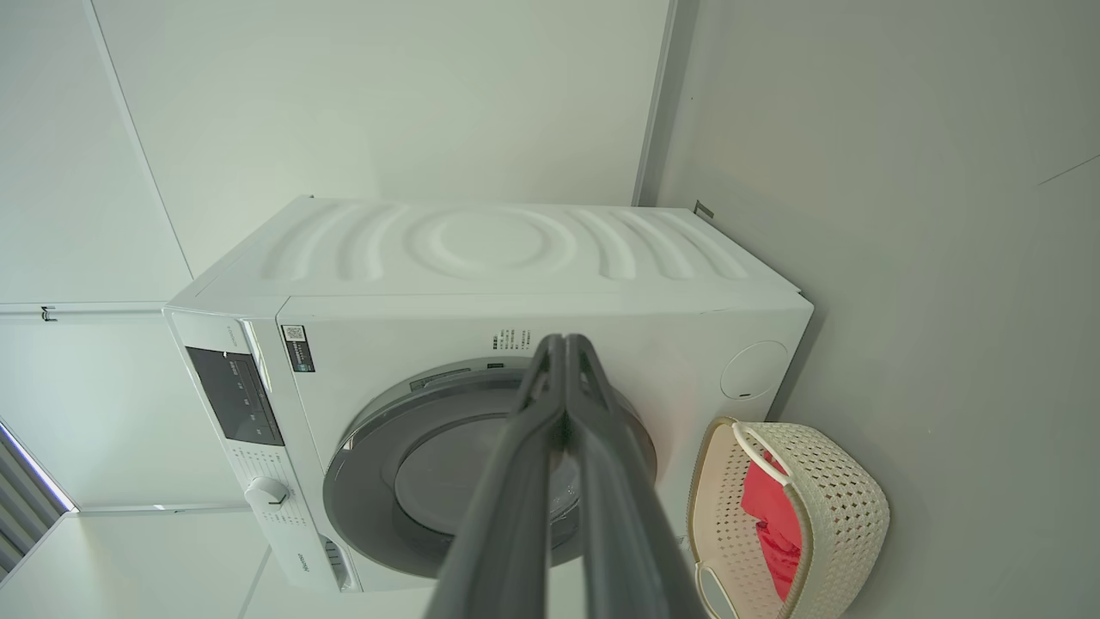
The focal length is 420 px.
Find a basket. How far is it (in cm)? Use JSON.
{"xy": [838, 499], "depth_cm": 41.8}
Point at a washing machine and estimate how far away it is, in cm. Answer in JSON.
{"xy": [361, 325], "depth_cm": 47.4}
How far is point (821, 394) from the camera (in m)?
0.561
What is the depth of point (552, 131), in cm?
91.1
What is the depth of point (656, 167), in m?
0.981
